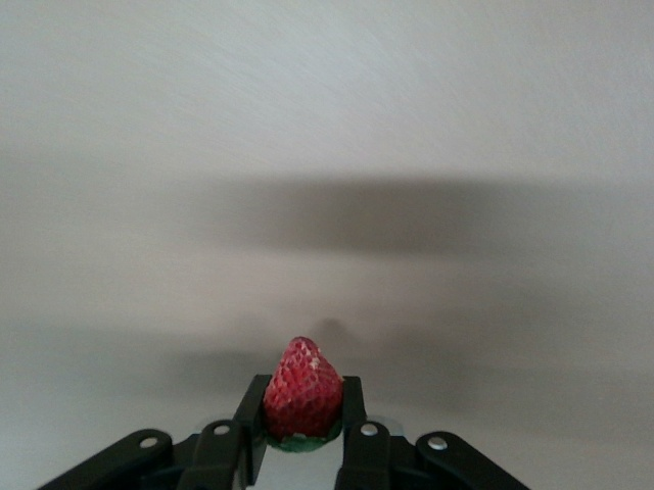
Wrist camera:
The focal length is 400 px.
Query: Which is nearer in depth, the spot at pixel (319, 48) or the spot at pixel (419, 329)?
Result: the spot at pixel (319, 48)
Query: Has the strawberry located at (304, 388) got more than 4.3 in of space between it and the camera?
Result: yes
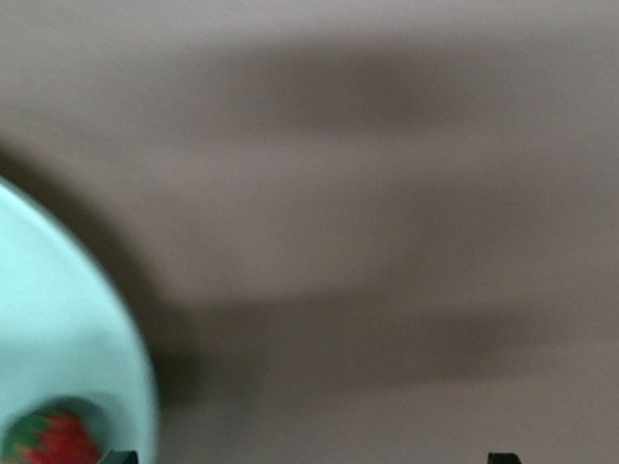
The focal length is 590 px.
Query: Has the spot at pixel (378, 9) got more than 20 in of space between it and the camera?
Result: no
